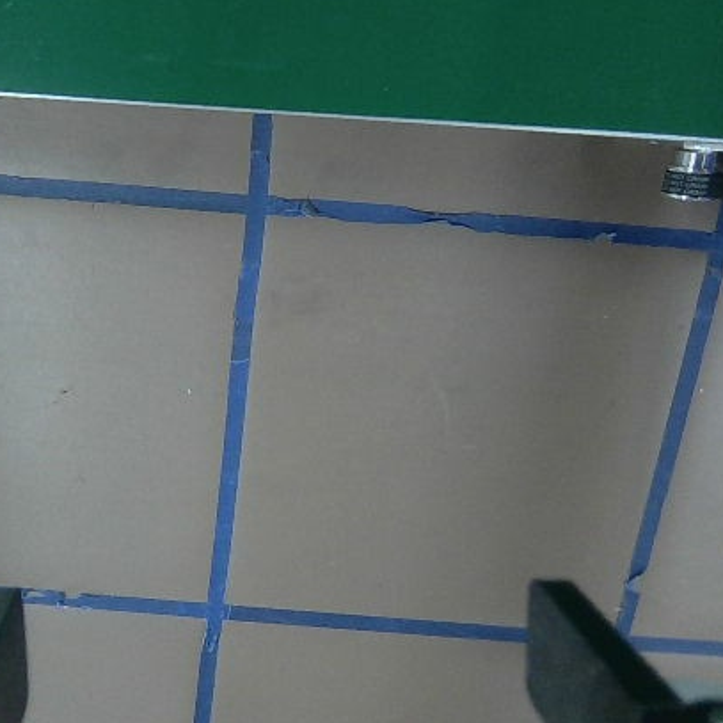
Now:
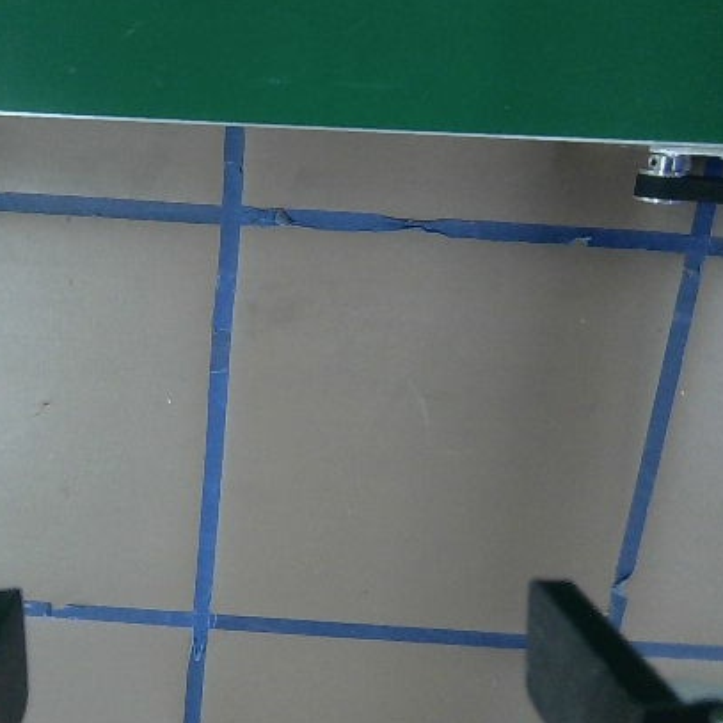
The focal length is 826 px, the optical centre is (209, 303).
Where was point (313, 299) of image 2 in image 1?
[336, 290]
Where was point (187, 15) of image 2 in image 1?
[225, 0]
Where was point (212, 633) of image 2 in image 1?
[225, 624]
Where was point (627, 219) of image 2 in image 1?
[653, 216]
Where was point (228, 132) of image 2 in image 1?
[255, 120]
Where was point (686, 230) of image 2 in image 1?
[710, 227]
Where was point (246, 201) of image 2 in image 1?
[272, 191]
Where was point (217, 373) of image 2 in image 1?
[238, 364]
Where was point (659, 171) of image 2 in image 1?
[688, 167]
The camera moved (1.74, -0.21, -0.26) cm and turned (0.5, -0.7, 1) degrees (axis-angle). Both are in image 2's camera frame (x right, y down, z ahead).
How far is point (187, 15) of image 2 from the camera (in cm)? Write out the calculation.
In image 1: (225, 0)
Lens distortion: small
With the camera's turn undone = (225, 0) rotated by (-0.5, 0.7, -1) degrees = (230, 8)
Shift in x = 230 − 187 = 43 px
Pixels from centre = 230 − 209 = 21 px
Depth = (focal length × move right − pixels from centre × move ahead) ÷ shift = (826 × 1.74 − 21 × (-0.26)) ÷ 43 = (1437.24 − (-5.46)) ÷ 43 = 1442.7 ÷ 43 = 33.6 cm
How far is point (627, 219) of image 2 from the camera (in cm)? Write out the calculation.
In image 1: (653, 216)
Lens distortion: small
With the camera's turn undone = (653, 216) rotated by (-0.5, 0.7, -1) degrees = (664, 215)
Shift in x = 664 − 627 = 37 px
Pixels from centre = 664 − 209 = 455 px
Depth = (focal length × move right − pixels from centre × move ahead) ÷ shift = (826 × 1.74 − 455 × (-0.26)) ÷ 37 = (1437.24 − (-118.3)) ÷ 37 = 1555.54 ÷ 37 = 42.0 cm
